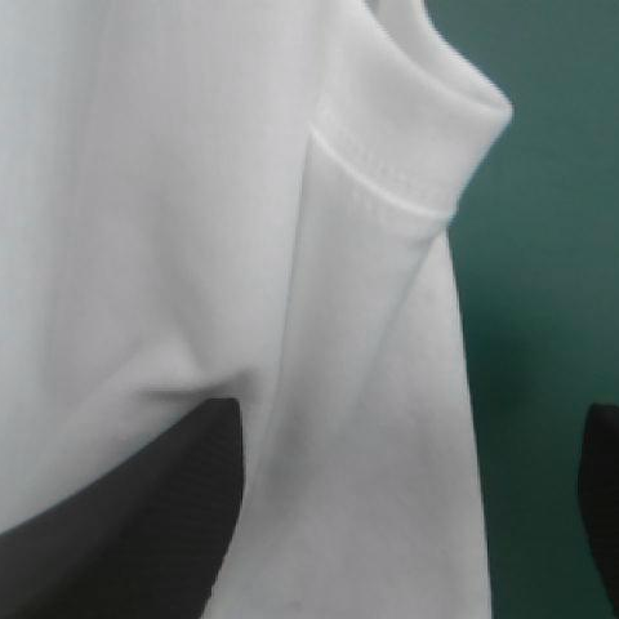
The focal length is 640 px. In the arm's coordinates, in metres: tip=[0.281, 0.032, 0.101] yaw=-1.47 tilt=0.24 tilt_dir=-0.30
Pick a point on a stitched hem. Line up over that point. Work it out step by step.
Stitched hem: pixel (408, 168)
Spot straight below the gripper: (402, 407)
Error right in the image ≈ -0.001 m
Error up in the image ≈ 0.053 m
Image right, in the arm's axes = (cos(yaw), sin(yaw)) = (cos(-1.47), sin(-1.47)) = (0.101, -0.995)
Image up, in the arm's axes = (-sin(yaw), cos(yaw)) = (0.995, 0.101)
Move = error right · image right + error up · image up = -0.001 · (0.101, -0.995) + 0.053 · (0.995, 0.101) = (0.053, 0.006) m
Goal = tip + move = (0.281, 0.032) + (0.053, 0.006) = (0.334, 0.038) m
Distance to move = √(0.053² + 0.006²) = 0.053 m
Lined up before moving (within 0.02 m)? 0.053 ≥ 0.02, so no
